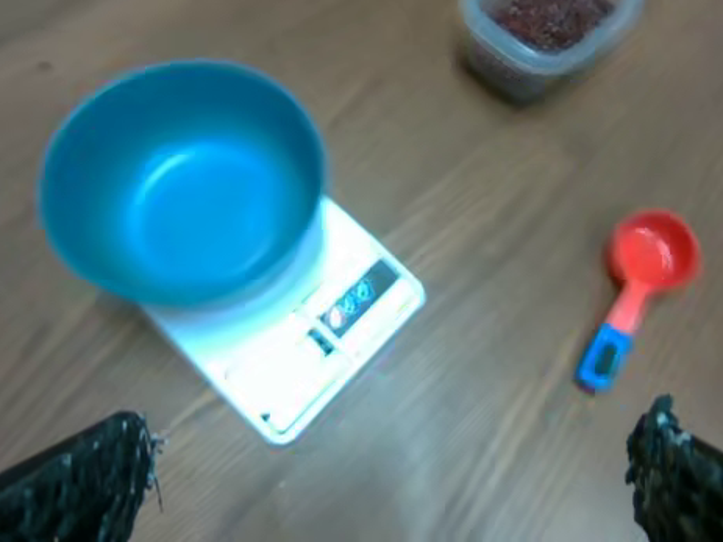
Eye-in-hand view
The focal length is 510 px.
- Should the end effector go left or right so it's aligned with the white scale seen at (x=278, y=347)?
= left
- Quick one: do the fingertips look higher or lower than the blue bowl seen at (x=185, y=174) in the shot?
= lower
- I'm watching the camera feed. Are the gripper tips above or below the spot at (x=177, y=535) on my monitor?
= above
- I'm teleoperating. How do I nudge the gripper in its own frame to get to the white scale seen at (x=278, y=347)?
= left: 8.2 cm, down: 13.7 cm, forward: 22.0 cm
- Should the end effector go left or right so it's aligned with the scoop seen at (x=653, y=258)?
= right
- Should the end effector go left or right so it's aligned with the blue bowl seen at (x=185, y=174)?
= left
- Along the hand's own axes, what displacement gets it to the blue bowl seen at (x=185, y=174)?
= left: 15.6 cm, down: 3.3 cm, forward: 29.0 cm
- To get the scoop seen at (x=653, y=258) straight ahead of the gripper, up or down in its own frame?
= down
